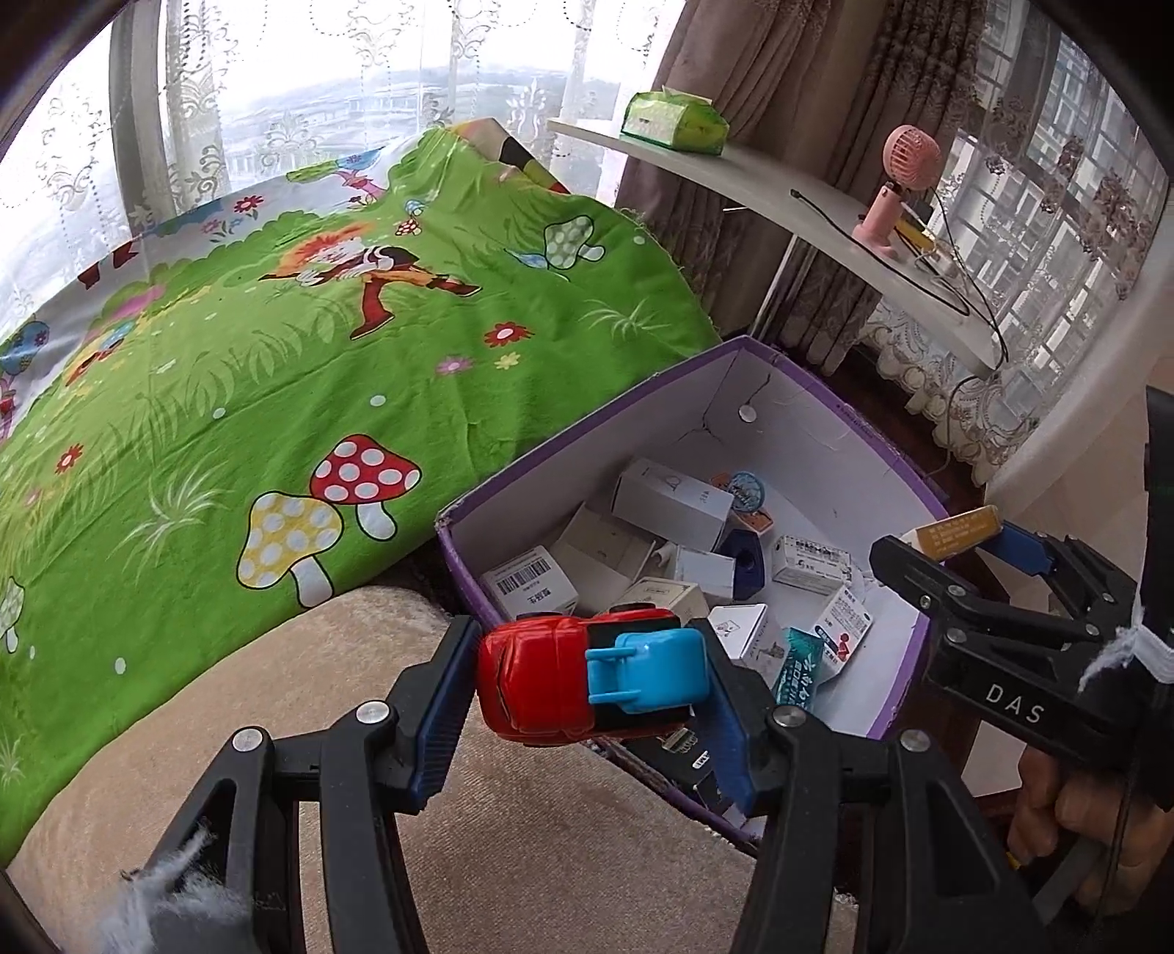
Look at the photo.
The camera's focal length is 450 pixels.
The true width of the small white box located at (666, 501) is 52 mm.
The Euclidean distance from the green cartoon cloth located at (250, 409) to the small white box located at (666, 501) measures 299 mm.
